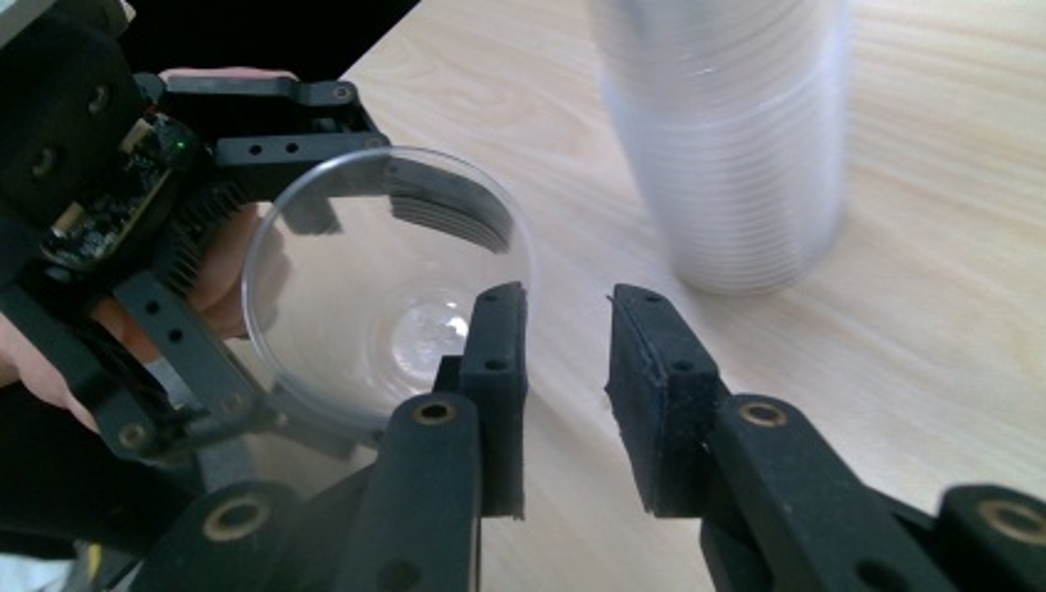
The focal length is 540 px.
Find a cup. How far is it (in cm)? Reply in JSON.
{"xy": [393, 233], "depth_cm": 16.1}
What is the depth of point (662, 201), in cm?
18.6
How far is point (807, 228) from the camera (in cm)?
18.5
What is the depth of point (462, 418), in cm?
6.8
